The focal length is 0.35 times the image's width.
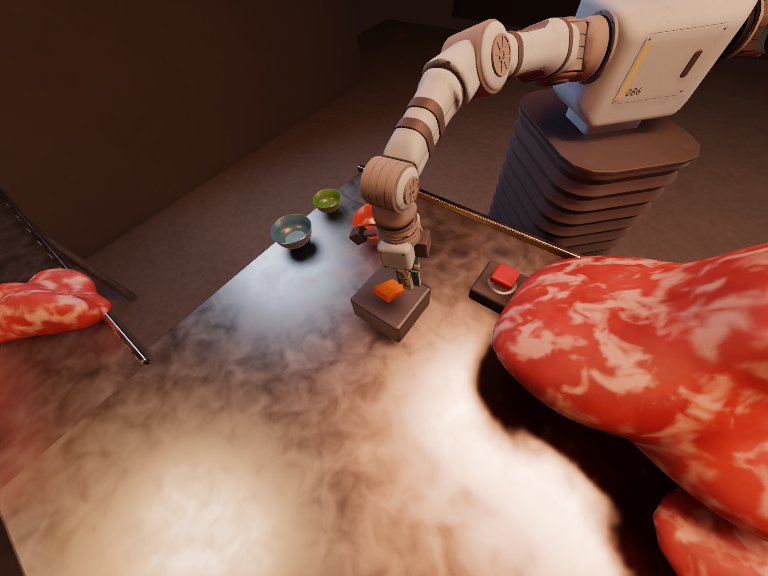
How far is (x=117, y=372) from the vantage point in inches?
27.32

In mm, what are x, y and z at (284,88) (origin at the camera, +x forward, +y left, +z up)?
(2728, 925, 1854)

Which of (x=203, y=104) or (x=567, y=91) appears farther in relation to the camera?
(x=203, y=104)

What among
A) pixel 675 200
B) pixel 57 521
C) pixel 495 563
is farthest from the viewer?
pixel 675 200

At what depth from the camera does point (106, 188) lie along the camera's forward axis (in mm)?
2049

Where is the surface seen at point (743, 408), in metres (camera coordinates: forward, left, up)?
(0.330, -0.404, -0.136)

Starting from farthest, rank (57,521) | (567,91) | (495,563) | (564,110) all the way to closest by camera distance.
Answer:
(564,110), (567,91), (57,521), (495,563)

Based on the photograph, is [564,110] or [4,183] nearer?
[564,110]

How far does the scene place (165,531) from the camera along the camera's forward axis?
0.520 m

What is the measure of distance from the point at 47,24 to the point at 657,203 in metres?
3.789

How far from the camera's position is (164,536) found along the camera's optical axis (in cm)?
51.6

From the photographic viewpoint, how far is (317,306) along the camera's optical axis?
755mm

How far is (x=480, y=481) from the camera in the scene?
526 mm

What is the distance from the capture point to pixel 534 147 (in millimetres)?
813

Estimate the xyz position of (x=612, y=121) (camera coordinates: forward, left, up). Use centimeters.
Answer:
(67.0, -52.1, 38.0)

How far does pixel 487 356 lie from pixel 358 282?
1.205 ft

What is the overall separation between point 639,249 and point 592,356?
77.84 inches

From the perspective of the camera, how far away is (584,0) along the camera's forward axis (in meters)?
0.592

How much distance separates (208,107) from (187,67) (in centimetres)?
26.7

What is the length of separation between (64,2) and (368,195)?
2.472m

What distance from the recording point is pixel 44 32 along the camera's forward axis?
154.8 cm

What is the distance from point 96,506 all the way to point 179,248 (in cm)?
197.9

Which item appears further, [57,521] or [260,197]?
[260,197]
